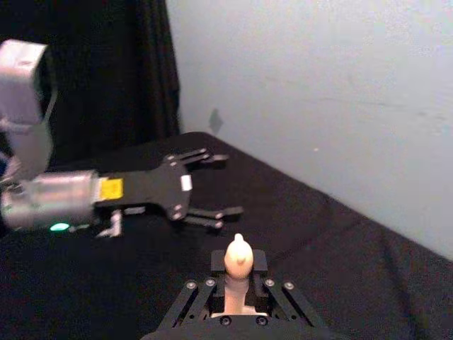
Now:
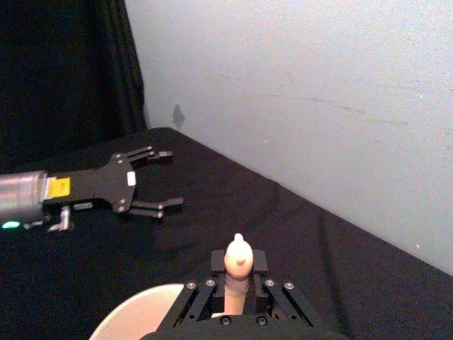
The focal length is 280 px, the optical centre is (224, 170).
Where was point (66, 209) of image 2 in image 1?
[117, 213]
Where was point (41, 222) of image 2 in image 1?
[87, 226]
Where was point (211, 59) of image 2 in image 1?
[258, 61]
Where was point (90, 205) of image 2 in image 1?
[142, 209]
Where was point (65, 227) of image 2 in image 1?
[117, 233]
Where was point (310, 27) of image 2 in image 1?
[382, 24]
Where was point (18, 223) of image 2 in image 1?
[67, 225]
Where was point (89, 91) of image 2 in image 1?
[127, 93]
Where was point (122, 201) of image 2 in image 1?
[178, 207]
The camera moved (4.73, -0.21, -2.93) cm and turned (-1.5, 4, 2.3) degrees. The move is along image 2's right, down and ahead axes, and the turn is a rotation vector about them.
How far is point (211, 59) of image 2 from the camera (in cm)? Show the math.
In image 1: (258, 61)
Lens distortion: small
With the camera's turn undone = (258, 61) rotated by (1.5, -4, -2.3) degrees = (234, 52)
Shift in x = 234 - 211 = 23 px
Pixels from centre = 234 - 224 = 10 px
Depth = (focal length * move right - pixels from centre * move ahead) / shift = (280 * 4.73 - 10 * (-2.93)) / 23 = (1324.4 - (-29.3)) / 23 = 1353.7 / 23 = 58.9 cm
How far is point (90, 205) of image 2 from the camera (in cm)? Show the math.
In image 1: (142, 209)
Lens distortion: small
With the camera's turn undone = (142, 209) rotated by (1.5, -4, -2.3) degrees = (122, 206)
Shift in x = 122 - 90 = 32 px
Pixels from centre = 122 - 224 = -102 px
Depth = (focal length * move right - pixels from centre * move ahead) / shift = (280 * 4.73 - (-102) * (-2.93)) / 32 = (1324.4 - 298.86) / 32 = 1025.54 / 32 = 32.0 cm
